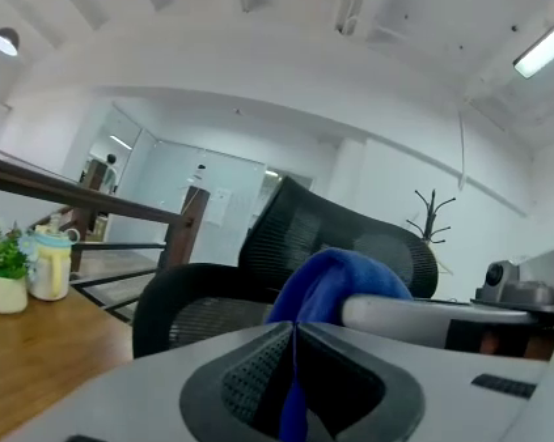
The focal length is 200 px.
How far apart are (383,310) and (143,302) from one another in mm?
214

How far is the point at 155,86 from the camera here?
5.604 ft

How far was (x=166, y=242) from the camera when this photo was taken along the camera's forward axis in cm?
130.7

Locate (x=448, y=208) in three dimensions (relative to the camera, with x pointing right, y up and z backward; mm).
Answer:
(1561, 128, -1437)

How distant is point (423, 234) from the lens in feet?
3.995

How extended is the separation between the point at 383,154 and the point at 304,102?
82.5 cm

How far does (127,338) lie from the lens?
371 millimetres

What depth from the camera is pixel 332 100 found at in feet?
5.167

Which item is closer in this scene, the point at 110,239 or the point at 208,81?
the point at 208,81

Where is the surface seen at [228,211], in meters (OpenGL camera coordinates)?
(-0.876, 0.180, -3.535)

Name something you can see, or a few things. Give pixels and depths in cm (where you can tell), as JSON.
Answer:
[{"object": "blue cloth", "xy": [328, 280]}, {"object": "chair", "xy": [321, 225], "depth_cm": 29.2}]

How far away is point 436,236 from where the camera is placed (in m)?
1.413

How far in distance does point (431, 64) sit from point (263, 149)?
291.1 cm

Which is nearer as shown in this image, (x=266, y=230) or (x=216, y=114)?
(x=266, y=230)

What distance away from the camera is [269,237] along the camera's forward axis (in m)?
0.208

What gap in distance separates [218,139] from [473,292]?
14.675 feet

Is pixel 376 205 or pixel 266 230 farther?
pixel 376 205

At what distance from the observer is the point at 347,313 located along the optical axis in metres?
0.102
